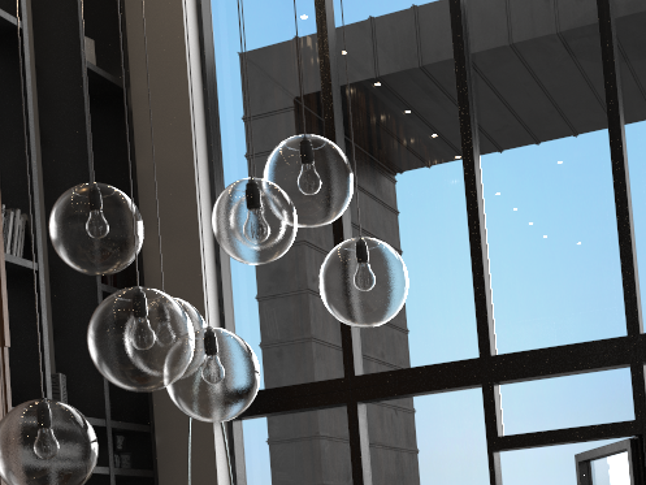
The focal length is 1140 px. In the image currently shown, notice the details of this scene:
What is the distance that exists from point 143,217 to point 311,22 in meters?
1.60

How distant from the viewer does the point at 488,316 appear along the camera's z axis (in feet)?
21.4

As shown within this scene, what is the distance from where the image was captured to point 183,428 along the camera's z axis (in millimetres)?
7057

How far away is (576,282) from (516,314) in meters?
0.38

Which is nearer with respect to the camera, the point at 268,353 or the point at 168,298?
the point at 168,298

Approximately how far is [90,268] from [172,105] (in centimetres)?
460

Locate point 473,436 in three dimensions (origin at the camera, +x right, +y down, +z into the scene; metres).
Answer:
(0.87, 1.10, 6.51)

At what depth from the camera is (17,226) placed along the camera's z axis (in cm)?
652

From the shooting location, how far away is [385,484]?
21.9ft

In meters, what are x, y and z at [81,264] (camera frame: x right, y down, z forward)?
(-0.62, 0.07, 3.08)

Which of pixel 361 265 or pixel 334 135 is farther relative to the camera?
pixel 334 135

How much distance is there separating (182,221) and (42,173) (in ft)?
2.81

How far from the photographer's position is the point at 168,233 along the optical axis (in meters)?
7.40

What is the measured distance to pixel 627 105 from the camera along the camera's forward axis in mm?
6557

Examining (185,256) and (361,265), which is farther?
(185,256)

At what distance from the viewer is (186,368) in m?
2.67

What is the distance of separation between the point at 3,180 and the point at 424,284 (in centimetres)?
242

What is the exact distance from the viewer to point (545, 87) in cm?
680

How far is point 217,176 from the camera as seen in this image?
7.58 metres

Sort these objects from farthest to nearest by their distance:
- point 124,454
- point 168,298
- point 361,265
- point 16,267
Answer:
point 124,454
point 16,267
point 361,265
point 168,298

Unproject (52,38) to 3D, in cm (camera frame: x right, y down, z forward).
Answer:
(-160, -117, 746)

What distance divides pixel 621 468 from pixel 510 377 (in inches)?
32.6

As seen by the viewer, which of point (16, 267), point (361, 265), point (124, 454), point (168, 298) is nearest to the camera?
point (168, 298)
